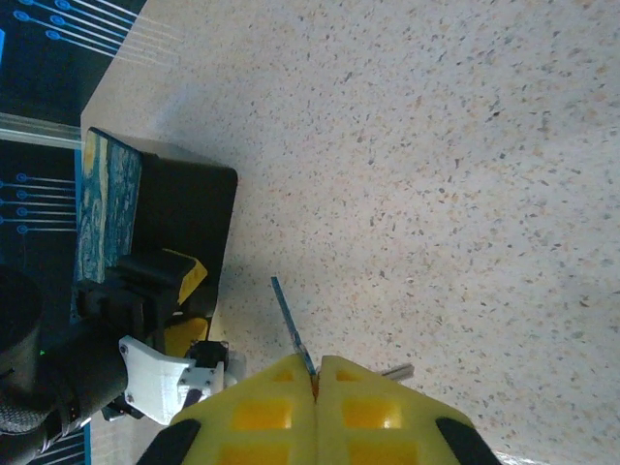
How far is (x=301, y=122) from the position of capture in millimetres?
277

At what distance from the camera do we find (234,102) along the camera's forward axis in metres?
0.345

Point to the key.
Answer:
[288, 315]

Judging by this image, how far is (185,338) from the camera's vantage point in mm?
319

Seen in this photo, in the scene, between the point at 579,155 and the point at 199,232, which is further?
the point at 199,232

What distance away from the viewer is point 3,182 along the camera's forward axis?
762 millimetres

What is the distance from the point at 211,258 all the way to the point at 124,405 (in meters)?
0.134

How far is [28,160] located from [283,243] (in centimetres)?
78.9

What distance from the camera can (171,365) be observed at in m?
0.225

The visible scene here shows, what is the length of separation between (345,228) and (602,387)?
0.149 metres

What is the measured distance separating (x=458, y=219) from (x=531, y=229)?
0.111 ft

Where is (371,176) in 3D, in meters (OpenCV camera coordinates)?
(0.036, -0.036, 0.230)

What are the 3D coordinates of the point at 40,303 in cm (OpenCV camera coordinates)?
(-11.9, 2.9, 16.4)

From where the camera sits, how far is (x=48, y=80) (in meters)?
0.664

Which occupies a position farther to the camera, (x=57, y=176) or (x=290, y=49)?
(x=57, y=176)

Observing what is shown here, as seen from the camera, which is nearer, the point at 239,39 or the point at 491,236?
the point at 491,236

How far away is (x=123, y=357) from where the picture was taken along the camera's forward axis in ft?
0.792

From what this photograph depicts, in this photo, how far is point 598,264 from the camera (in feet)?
0.484
